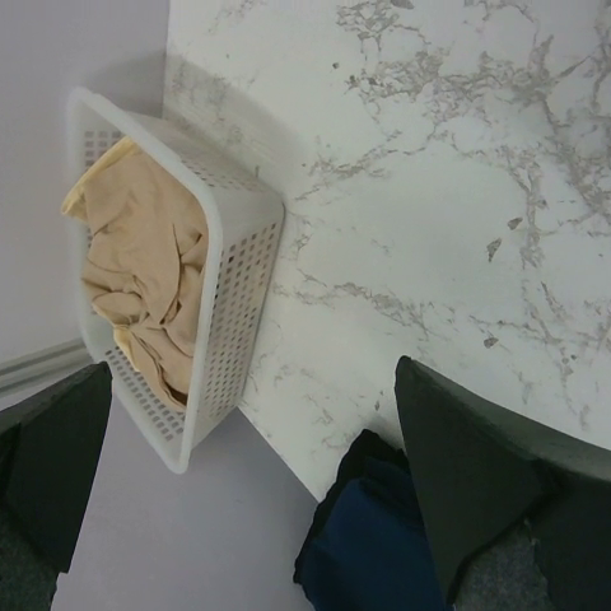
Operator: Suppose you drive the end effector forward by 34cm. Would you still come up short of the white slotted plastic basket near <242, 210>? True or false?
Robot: False
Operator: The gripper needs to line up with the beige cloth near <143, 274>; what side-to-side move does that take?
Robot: 12.1cm left
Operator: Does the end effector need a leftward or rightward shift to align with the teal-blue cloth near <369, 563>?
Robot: Right
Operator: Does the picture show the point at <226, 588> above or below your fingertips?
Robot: Below
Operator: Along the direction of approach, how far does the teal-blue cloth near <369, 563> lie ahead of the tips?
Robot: 1.4cm
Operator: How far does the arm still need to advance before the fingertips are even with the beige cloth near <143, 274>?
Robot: 29.3cm
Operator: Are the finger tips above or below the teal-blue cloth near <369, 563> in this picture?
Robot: Above
